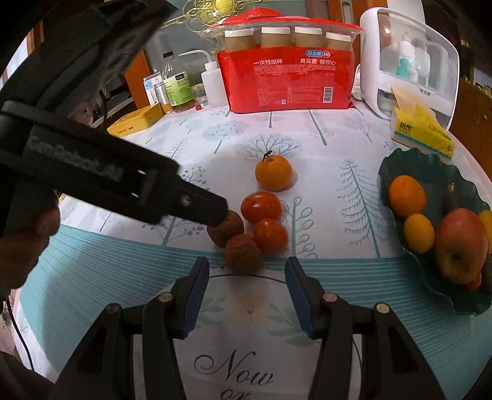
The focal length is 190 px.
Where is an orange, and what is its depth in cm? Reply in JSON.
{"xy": [273, 172], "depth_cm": 18.3}
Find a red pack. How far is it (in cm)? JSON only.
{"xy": [289, 80], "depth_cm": 29.4}
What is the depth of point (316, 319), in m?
0.07
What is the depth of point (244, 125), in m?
0.33
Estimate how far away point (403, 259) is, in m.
0.12
